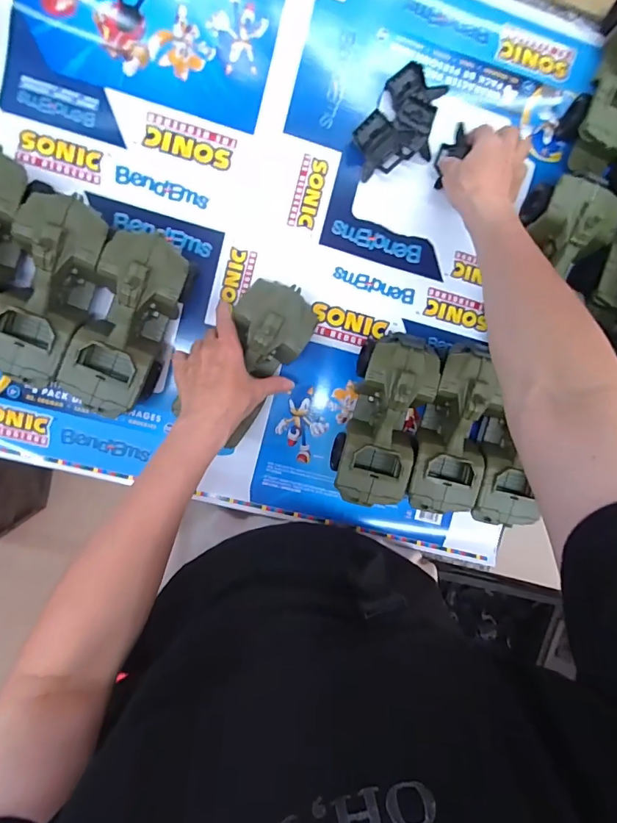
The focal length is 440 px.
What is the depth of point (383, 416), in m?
0.455
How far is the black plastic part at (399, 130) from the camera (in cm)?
47.6
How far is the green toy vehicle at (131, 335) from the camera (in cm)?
45.7
